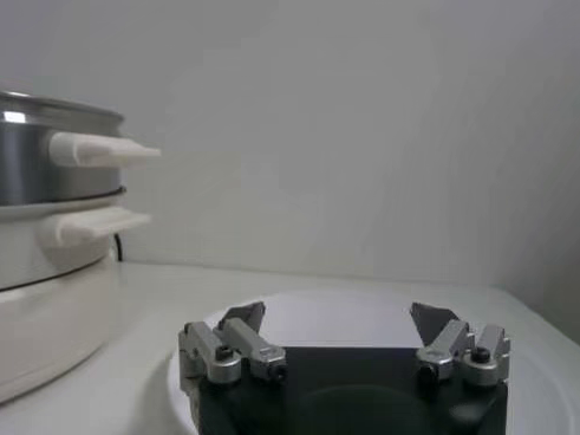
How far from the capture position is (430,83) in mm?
584

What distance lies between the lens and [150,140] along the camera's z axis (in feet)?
2.106

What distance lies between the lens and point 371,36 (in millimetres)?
581

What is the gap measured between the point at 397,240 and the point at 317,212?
142 millimetres

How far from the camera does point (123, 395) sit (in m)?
0.313

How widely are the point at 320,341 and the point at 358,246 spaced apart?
0.836ft

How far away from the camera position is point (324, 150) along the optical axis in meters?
0.618

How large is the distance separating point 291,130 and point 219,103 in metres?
0.121

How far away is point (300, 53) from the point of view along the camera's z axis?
59.7 cm

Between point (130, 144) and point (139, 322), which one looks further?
point (139, 322)

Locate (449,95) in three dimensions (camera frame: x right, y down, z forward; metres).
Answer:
(0.249, -0.191, 0.584)

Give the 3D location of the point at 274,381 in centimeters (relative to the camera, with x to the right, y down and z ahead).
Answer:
(-0.5, 6.0, 14.2)

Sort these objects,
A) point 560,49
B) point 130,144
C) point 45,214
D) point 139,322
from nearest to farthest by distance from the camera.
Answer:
point 45,214 < point 130,144 < point 139,322 < point 560,49

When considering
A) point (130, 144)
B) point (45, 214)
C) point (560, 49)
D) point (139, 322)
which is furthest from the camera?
point (560, 49)

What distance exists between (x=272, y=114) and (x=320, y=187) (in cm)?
13.9

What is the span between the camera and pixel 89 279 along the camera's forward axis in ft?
1.113

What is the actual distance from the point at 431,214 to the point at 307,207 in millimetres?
205

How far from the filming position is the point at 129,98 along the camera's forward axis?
0.634 m

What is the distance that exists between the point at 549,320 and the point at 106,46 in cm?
86.2

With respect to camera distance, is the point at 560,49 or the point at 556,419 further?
the point at 560,49

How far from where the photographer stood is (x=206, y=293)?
0.544 m

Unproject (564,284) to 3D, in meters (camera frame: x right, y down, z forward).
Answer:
(0.469, 0.114, 0.621)

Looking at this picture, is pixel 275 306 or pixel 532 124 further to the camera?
pixel 532 124
